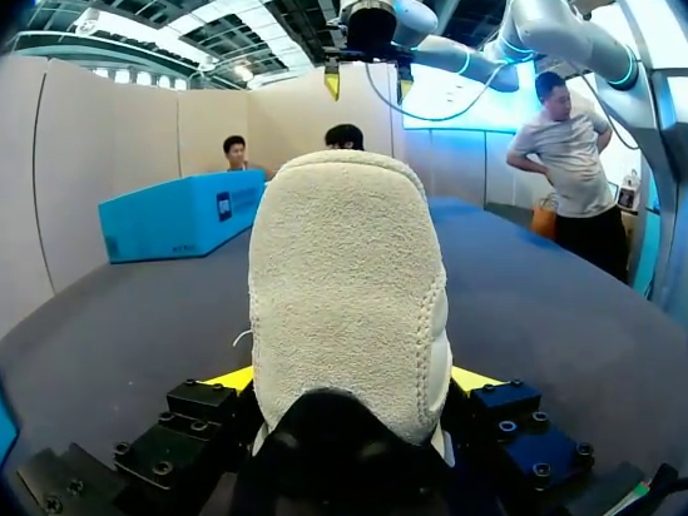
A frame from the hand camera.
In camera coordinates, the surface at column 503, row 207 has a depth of 1.376 m.
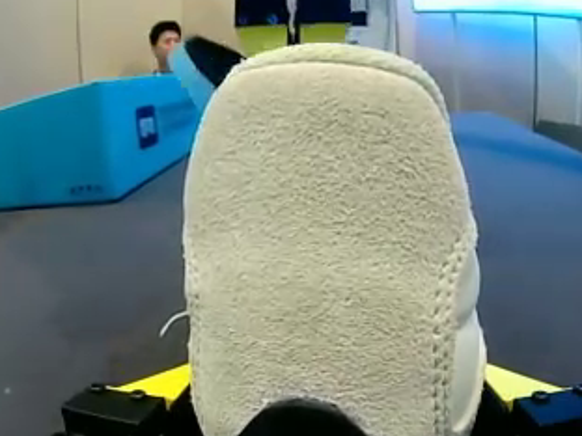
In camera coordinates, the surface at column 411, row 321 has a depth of 0.062 m.
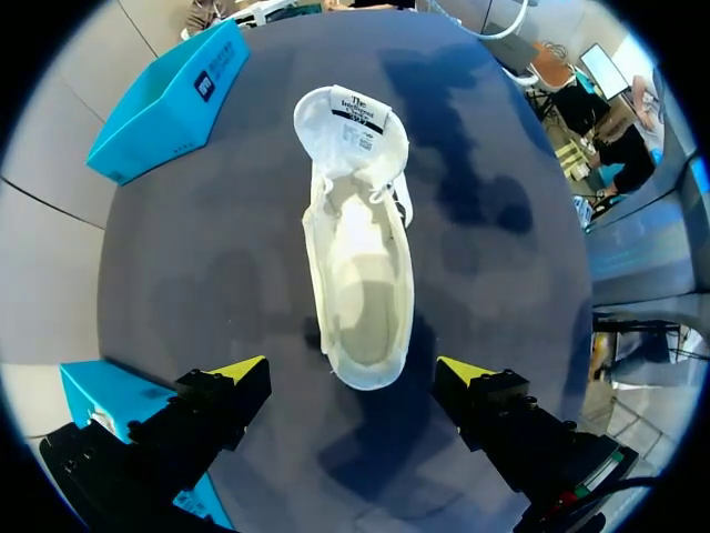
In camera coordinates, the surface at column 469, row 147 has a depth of 0.280 m.
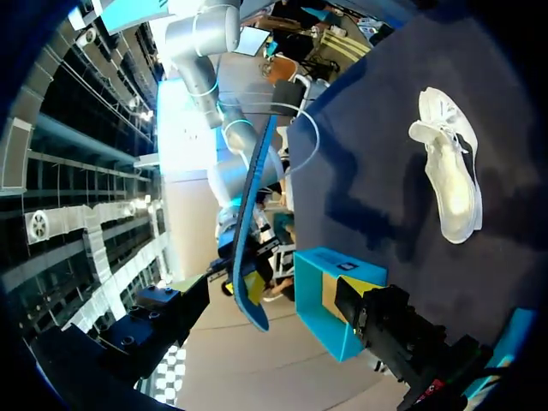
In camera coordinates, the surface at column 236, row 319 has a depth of 2.014 m.
